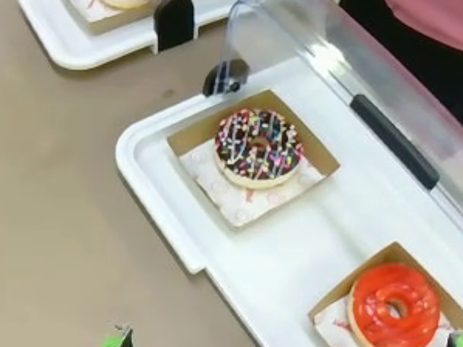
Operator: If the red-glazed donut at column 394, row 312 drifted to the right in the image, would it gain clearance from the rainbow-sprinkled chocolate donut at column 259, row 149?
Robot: yes
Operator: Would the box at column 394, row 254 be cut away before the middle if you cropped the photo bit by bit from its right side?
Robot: yes
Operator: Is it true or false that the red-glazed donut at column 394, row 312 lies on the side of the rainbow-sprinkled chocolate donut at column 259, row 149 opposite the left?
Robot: true
